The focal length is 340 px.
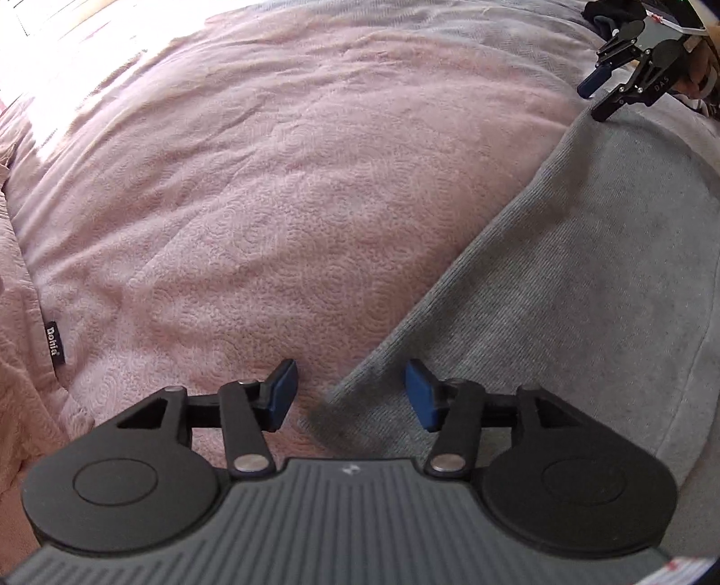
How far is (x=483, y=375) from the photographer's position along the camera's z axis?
14.2 centimetres

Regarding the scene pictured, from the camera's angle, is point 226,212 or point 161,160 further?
point 161,160

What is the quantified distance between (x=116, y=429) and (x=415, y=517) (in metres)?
0.069

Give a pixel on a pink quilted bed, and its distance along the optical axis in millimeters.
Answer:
(252, 189), 194 millimeters

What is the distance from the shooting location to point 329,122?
0.215 meters

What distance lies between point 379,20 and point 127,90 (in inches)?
12.17

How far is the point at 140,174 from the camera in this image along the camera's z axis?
0.215m

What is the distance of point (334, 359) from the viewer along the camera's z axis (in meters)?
0.155

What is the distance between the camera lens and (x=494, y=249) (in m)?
0.165

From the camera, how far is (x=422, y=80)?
0.244m

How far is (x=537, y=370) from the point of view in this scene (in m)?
0.143

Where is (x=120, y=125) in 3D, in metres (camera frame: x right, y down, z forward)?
(-0.229, -0.161, 0.247)

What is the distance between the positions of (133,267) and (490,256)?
211mm

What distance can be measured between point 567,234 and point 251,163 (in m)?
0.205

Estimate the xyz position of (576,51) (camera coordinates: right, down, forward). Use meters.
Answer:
(0.298, -0.313, 0.286)

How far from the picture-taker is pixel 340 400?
5.48 inches

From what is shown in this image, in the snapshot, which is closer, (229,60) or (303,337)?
(303,337)

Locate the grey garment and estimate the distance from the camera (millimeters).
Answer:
(563, 288), 159 millimeters

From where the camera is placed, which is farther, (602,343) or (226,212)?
(226,212)
